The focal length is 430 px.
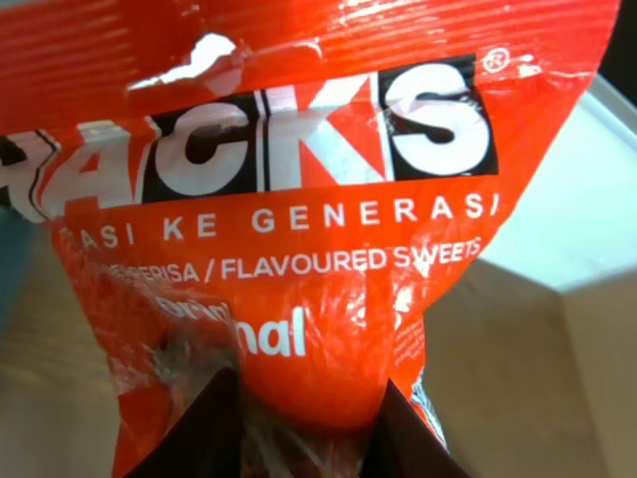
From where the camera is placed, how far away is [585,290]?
1.09 m

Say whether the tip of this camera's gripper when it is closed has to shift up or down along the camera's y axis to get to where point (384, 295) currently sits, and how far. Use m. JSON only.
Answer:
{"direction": "up", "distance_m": 0.024}

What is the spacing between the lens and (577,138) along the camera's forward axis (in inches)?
26.80

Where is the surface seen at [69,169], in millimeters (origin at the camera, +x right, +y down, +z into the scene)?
(-51, -14, 84)

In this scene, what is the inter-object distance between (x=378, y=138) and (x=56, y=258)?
0.48 metres

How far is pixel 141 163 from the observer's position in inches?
3.15

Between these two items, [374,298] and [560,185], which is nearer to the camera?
[374,298]

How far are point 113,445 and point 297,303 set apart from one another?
0.44 meters

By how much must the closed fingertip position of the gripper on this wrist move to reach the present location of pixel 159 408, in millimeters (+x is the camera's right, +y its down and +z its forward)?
(-29, 5, 2)

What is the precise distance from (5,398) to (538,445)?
891 millimetres

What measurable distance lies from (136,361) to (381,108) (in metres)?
0.08

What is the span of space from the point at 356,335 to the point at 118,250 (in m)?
0.05

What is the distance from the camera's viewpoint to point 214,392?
8.0 cm

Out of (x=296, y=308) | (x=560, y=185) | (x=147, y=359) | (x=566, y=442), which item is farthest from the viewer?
(x=566, y=442)

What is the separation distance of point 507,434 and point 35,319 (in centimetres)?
79.4

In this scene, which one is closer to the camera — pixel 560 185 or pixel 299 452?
pixel 299 452

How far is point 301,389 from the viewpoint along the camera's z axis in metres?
0.07

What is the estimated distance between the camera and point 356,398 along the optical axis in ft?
0.24

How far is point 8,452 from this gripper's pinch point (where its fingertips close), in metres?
0.41

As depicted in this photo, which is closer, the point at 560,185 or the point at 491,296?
the point at 560,185

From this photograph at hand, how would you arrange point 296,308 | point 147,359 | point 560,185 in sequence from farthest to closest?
point 560,185, point 147,359, point 296,308

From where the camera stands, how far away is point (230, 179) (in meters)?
0.07

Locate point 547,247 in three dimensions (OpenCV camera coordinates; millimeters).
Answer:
(488, 19, 953)

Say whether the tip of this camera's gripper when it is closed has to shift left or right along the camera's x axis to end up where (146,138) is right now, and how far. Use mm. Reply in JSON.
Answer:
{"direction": "left", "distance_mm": 26}

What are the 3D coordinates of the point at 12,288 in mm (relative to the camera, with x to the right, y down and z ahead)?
(-308, 50, 411)

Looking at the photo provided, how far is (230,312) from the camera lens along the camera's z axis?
0.07 meters

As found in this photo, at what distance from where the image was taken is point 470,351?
0.83 meters
